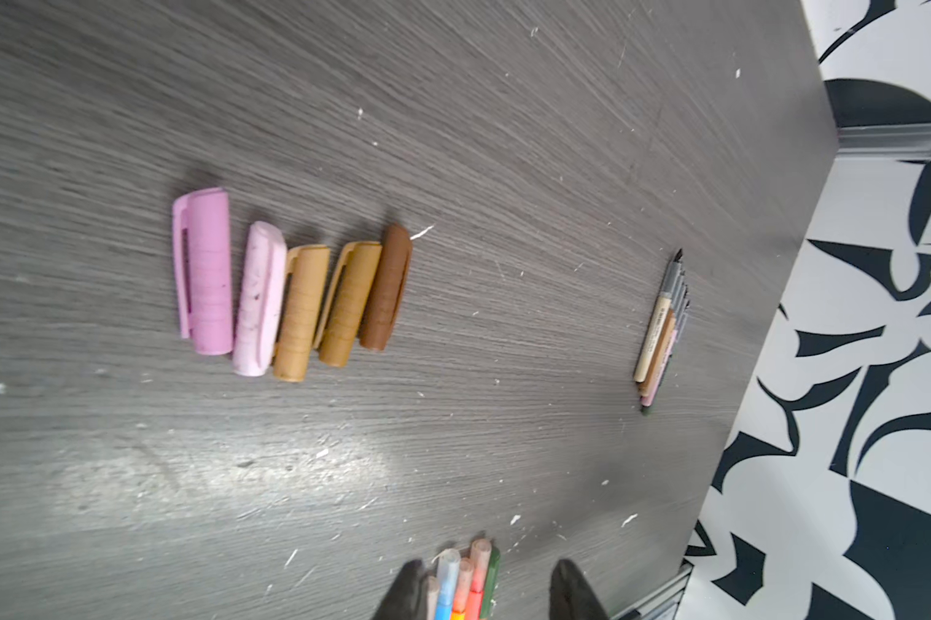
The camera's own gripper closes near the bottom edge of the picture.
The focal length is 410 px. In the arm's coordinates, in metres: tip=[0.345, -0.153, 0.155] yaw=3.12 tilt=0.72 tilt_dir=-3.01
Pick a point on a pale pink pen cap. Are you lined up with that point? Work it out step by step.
Pale pink pen cap: at (481, 548)
Spot straight below the gripper: (287, 384)
Offset right in the image ≈ 0.115 m
Offset up in the image ≈ -0.166 m
Image right, in the arm's axes = (cos(yaw), sin(yaw)) = (cos(3.12), sin(3.12)) = (-1.000, 0.022)
Image up, in the arm's axes = (-sin(yaw), cos(yaw)) = (-0.022, -1.000)
Move = offset right × image right + offset up × image up = 0.115 × (-1.000, 0.022) + (-0.166) × (-0.022, -1.000) = (-0.111, 0.169) m
Target = tip + move = (0.345, -0.153) + (-0.111, 0.169) = (0.234, 0.016) m
Length of the move = √((-0.111)² + 0.169²) = 0.202 m
Lined up (within 0.02 m)? 0.202 ≥ 0.02, so no
